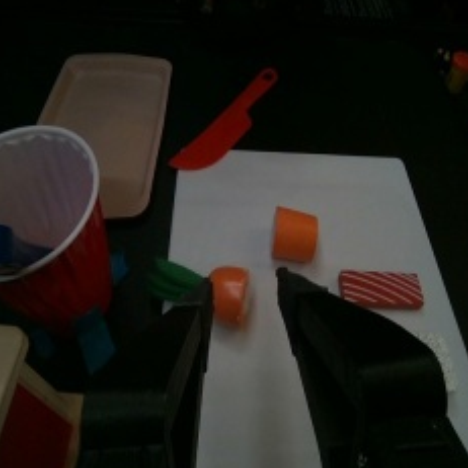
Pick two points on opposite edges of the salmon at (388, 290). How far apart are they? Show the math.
Real size ≈ 7.5 cm
Opposite edges: (338, 288), (421, 292)
Apparent size = √((421 - 338)² + (292 - 288)²) = 83 px
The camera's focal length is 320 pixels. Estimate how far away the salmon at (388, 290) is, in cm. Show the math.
Distance = focal length × real size / apparent size = 320 × 7.5 / 83 = 28.9 cm
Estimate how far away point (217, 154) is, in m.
0.373
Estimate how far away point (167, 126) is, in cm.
39.5
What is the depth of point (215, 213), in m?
0.335
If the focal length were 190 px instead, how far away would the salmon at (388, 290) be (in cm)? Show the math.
Distance = focal length × real size / apparent size = 190 × 7.5 / 83 = 17.2 cm
